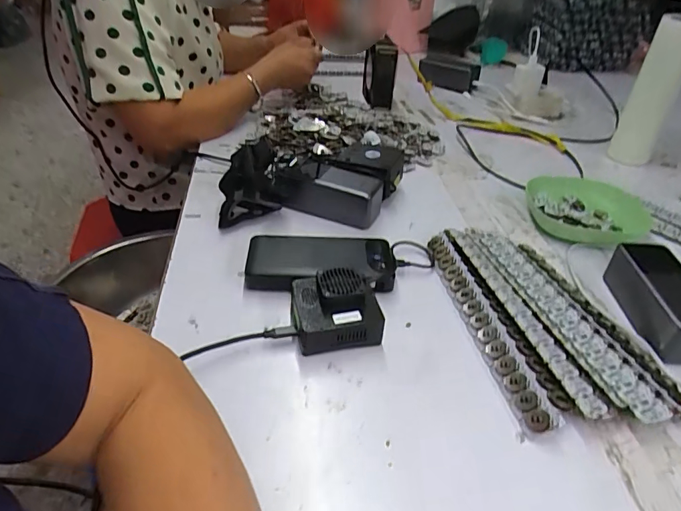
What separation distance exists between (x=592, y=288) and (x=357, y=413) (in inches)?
13.08

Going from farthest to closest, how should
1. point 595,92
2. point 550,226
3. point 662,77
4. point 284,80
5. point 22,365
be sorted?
point 595,92 > point 284,80 > point 662,77 > point 550,226 > point 22,365

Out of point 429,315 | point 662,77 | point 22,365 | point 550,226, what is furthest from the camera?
point 662,77

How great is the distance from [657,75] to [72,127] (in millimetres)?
2118

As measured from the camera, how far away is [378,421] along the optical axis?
38.3 centimetres

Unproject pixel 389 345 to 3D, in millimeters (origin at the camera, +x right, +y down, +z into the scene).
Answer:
(46, 86, 448)

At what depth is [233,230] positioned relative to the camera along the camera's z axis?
574 mm

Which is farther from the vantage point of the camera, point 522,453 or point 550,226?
point 550,226

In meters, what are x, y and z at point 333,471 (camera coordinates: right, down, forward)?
(-0.005, 0.160, 0.349)

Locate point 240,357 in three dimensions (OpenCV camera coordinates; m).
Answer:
(-0.091, 0.092, 0.424)

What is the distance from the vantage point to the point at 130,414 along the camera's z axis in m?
0.241

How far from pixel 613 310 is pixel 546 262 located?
0.286 ft

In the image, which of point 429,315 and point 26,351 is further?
point 429,315

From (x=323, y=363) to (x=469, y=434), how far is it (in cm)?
13.4

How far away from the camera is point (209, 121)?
80.8cm

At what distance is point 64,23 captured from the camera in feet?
2.158

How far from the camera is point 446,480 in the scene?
35.0cm

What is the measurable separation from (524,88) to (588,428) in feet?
2.666

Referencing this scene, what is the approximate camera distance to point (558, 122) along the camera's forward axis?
1.023m

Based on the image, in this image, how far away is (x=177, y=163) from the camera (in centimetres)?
85.9

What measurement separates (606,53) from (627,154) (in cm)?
63.0

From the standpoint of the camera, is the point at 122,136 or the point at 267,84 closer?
the point at 122,136

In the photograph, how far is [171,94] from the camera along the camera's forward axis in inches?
27.44
